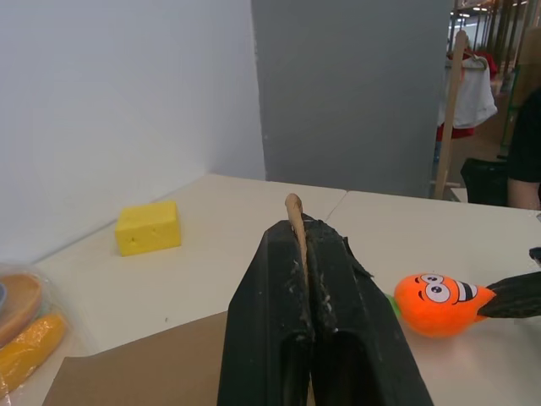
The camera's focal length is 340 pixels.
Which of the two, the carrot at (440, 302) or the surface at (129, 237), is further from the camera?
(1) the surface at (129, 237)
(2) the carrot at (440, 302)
(1)
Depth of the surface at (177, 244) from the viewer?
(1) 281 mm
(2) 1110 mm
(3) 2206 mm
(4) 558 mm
(4)
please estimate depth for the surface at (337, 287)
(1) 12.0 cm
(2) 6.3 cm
(2)
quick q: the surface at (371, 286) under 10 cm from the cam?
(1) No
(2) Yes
(2)
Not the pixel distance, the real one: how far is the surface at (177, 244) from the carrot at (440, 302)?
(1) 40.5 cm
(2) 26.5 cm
(1)
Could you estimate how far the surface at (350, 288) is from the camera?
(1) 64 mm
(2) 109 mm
(1)
